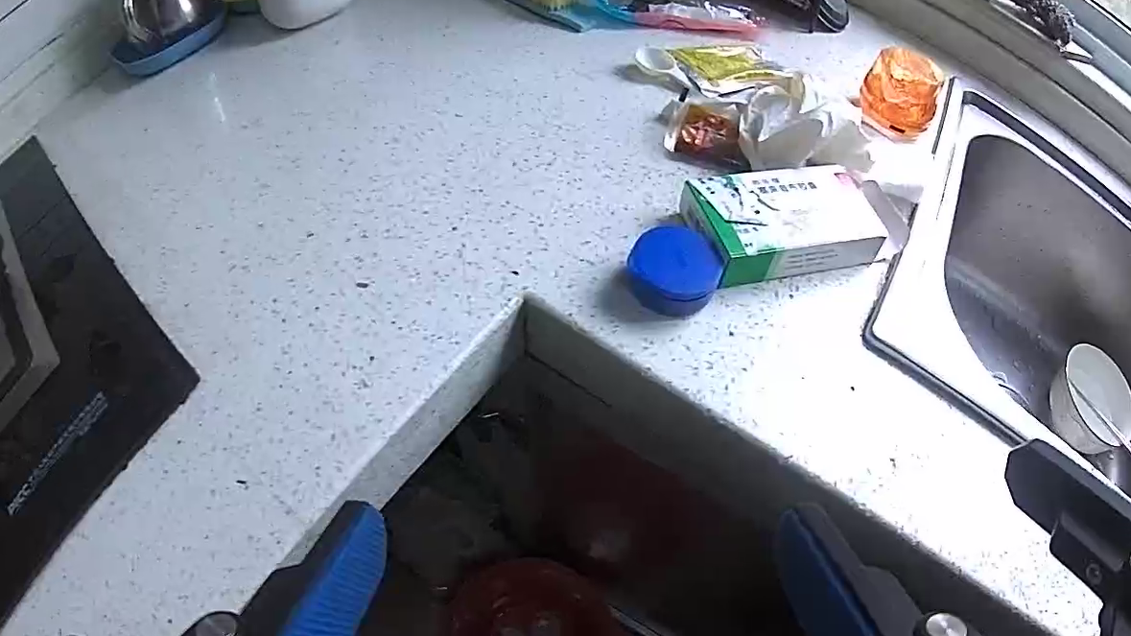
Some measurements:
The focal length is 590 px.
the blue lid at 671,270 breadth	4.5 cm
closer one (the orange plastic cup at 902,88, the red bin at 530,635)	the orange plastic cup
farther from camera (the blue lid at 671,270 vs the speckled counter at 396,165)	the speckled counter
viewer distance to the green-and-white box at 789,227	28.6 cm
